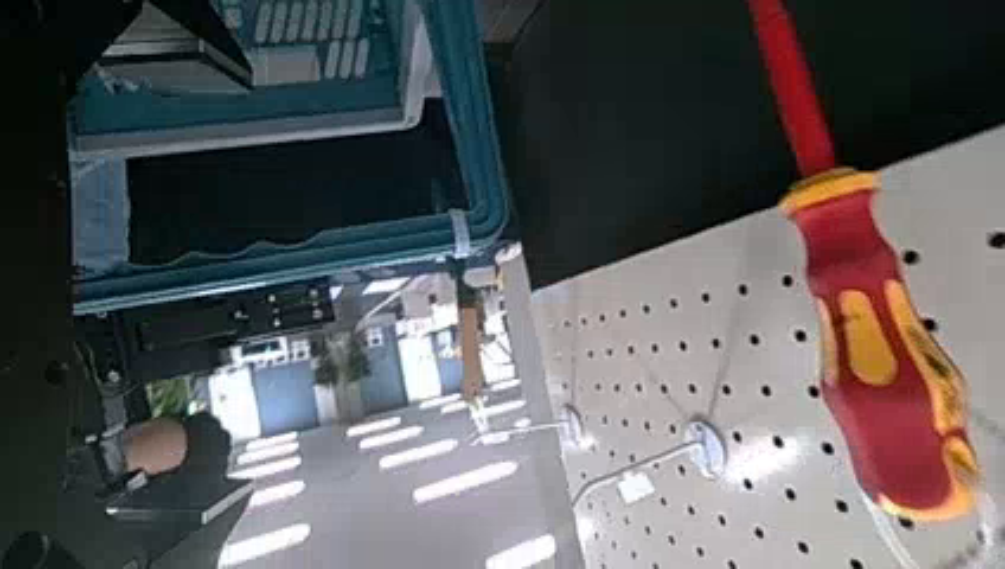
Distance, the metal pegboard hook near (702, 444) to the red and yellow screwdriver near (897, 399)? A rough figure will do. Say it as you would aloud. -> twenty-one centimetres
